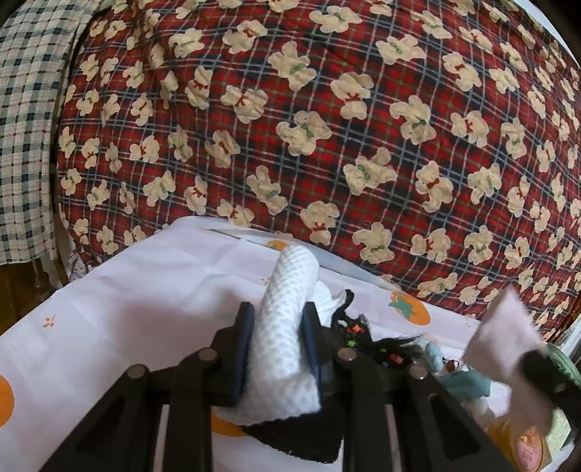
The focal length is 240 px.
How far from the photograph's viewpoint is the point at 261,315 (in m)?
0.099

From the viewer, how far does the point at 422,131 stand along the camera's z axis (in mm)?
279

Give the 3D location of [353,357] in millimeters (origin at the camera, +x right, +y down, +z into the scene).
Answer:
(23, 44, 76)

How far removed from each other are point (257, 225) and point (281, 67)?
272 millimetres

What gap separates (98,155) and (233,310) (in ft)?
1.667

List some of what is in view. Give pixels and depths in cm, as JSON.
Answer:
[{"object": "red plaid bear-print quilt", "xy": [323, 121], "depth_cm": 30.5}, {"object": "folded white waffle-weave cloth", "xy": [284, 349], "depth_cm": 8.1}, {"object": "white tomato-print cloth", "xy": [137, 318], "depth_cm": 18.1}]

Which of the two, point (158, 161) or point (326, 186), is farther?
point (158, 161)

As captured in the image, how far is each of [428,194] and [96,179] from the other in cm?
68.6

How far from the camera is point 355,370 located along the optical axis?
0.223ft

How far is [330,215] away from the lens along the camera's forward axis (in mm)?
362

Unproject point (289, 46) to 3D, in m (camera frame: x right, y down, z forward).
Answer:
(0.003, -0.284, 0.270)

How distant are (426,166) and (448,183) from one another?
4.6 cm

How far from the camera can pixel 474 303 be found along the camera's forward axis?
1.209 feet

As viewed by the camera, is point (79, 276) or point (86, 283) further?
point (79, 276)

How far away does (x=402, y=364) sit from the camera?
18.6cm

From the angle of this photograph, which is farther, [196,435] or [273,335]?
[273,335]

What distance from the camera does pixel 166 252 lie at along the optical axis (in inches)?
11.67

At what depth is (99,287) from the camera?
7.51 inches
